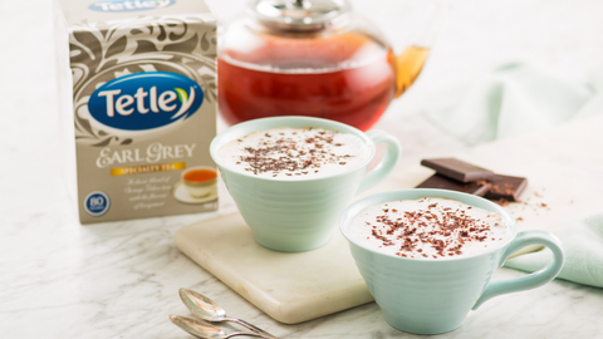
Going straight from the mug handle near [529, 278] to the broken chocolate piece near [457, 170] covers 18.2 cm.
The spot at pixel [318, 34] sits deeper in the scene than the mint green mug near [442, 276], by 19.7 cm.
From the viewpoint of this photo, the mug handle near [529, 278] is 62.8 cm away.
In the real scene, the mug rim near [420, 195] and the latte drink near [429, 229] are separated by 4.0 cm, point to point.
